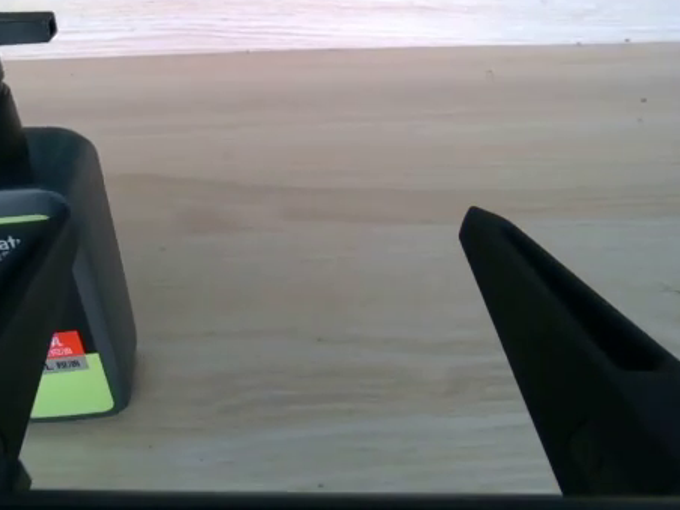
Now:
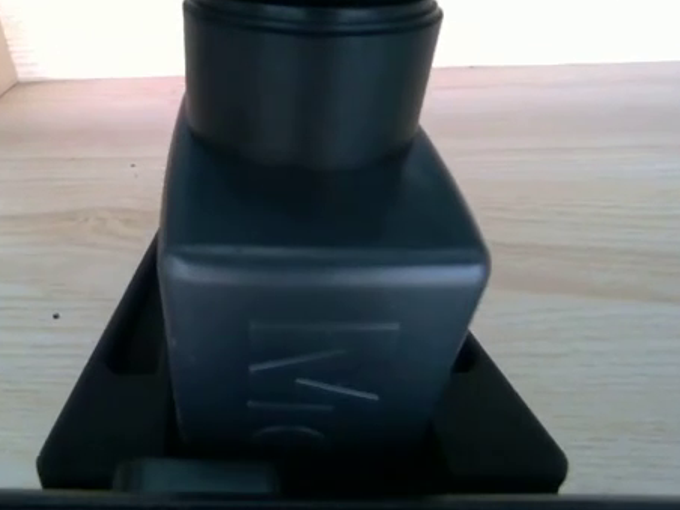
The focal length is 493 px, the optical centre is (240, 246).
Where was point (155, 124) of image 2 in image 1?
[49, 104]
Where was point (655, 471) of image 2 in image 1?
[352, 328]
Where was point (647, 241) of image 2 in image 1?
[408, 189]
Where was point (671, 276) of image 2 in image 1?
[414, 212]
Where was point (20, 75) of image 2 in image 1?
out of view
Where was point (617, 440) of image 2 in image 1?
[337, 313]
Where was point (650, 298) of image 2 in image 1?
[393, 227]
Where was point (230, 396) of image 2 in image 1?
moved
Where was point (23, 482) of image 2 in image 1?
out of view
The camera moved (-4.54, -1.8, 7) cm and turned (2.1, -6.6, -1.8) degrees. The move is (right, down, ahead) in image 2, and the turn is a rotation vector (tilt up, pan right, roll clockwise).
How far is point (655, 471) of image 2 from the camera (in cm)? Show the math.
Same point in image 1: (352, 328)
Lens distortion: small
Without the rotation = (352, 328) rotated by (-2.1, 6.6, 1.8) degrees = (412, 354)
Shift in x = 412 − 655 = -243 px
Pixels from centre = 412 − 240 = 172 px
Depth = (focal length × move right − pixels from centre × move ahead) ÷ shift = (493 × (-4.54) − 172 × 7) ÷ (-243) = (-2238.22 − 1204) ÷ (-243) = -3442.22 ÷ (-243) = 14.2 cm
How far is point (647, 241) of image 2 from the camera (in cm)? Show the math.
Same point in image 1: (408, 189)
Lens distortion: small
Without the rotation = (408, 189) rotated by (-2.1, 6.6, 1.8) degrees = (475, 211)
Shift in x = 475 − 647 = -172 px
Pixels from centre = 475 − 240 = 235 px
Depth = (focal length × move right − pixels from centre × move ahead) ÷ shift = (493 × (-4.54) − 235 × 7) ÷ (-172) = (-2238.22 − 1645) ÷ (-172) = -3883.22 ÷ (-172) = 22.6 cm
